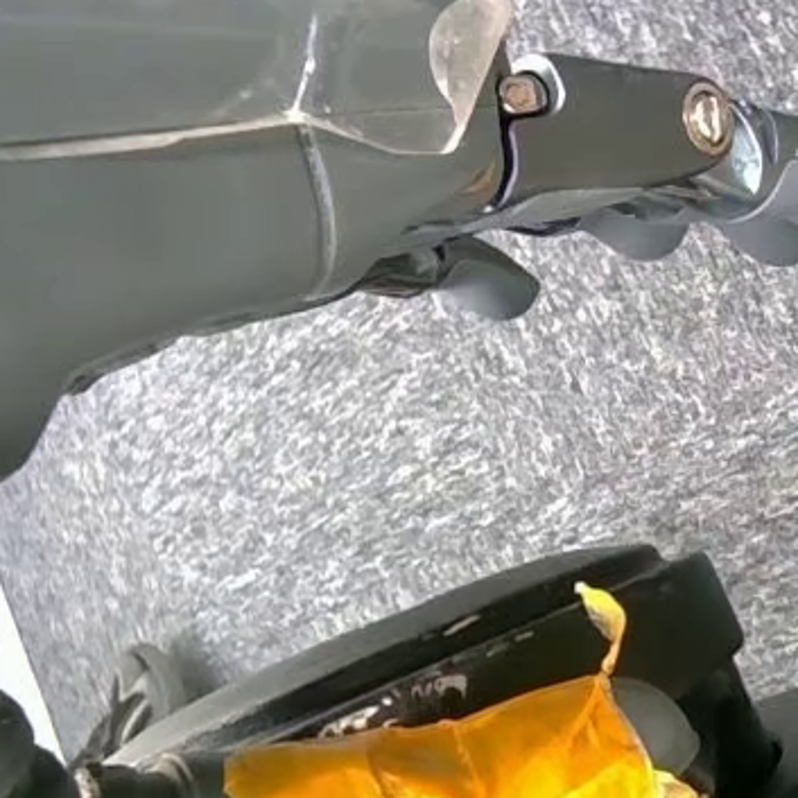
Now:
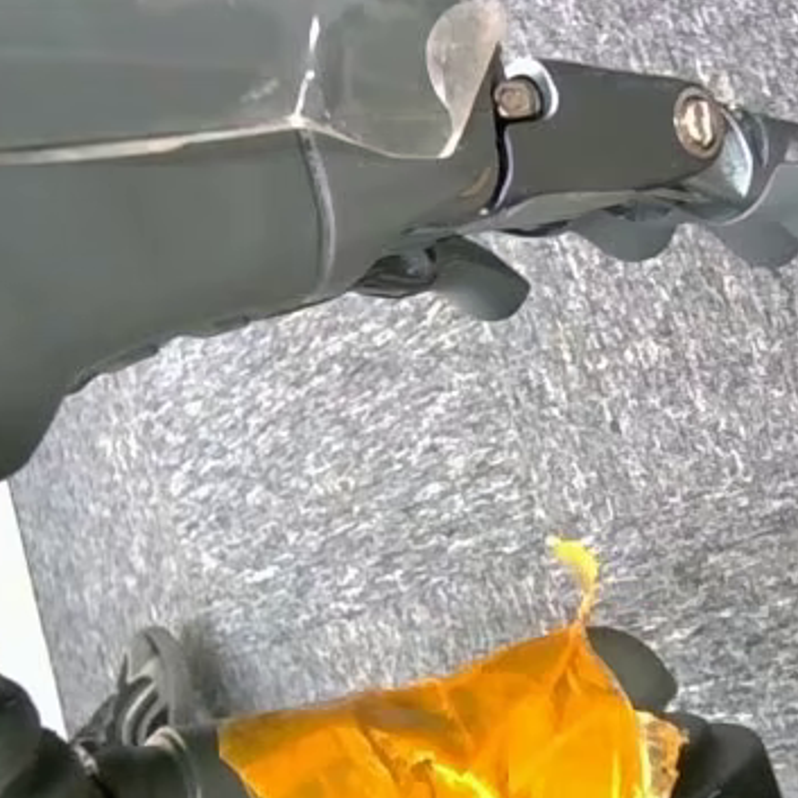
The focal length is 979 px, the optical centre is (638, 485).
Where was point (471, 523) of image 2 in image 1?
[445, 500]
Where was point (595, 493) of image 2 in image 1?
[563, 455]
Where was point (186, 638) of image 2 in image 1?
[175, 652]
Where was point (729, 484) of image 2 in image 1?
[692, 429]
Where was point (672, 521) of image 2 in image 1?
[641, 473]
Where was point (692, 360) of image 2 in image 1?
[644, 311]
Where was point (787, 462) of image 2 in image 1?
[747, 400]
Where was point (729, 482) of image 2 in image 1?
[692, 427]
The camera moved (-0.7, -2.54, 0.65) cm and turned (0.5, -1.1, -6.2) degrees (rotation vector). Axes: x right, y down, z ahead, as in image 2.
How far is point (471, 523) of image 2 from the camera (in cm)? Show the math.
In image 1: (445, 500)
Lens distortion: small
Corrected for the turn = (445, 500) rotated by (-0.5, 1.1, 6.2) degrees = (463, 489)
Disparity in y = 489 - 523 = -34 px
Pixels from centre = 489 - 485 = 4 px
Depth = (focal length * move down - pixels from centre * move ahead) / disparity = (979 * (-2.54) - 4 * 0.65) / (-34) = (-2486.66 - 2.6) / (-34) = -2489.26 / (-34) = 73.2 cm
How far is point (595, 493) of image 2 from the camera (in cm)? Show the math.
In image 1: (563, 455)
Lens distortion: small
Corrected for the turn = (563, 455) rotated by (-0.5, 1.1, 6.2) degrees = (585, 457)
Disparity in y = 457 - 493 = -36 px
Pixels from centre = 457 - 485 = -28 px
Depth = (focal length * move down - pixels from centre * move ahead) / disparity = (979 * (-2.54) - (-28) * 0.65) / (-36) = (-2486.66 - (-18.2)) / (-36) = -2468.46 / (-36) = 68.6 cm
